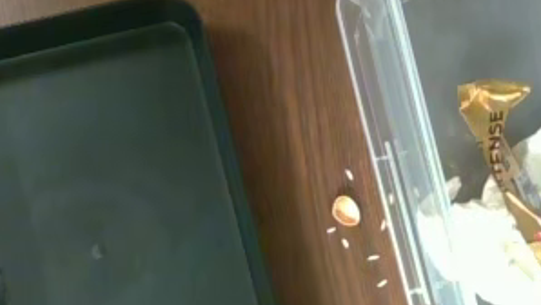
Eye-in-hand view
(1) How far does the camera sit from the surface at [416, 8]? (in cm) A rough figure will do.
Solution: 38 cm.
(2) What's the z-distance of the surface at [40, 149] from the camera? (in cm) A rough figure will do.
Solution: 36 cm.
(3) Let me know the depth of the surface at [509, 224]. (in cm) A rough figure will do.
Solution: 35 cm.
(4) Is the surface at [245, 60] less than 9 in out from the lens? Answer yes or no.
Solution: No.
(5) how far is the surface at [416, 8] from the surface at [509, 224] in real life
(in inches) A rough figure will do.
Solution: 6 in.
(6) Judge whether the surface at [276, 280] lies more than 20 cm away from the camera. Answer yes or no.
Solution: Yes.
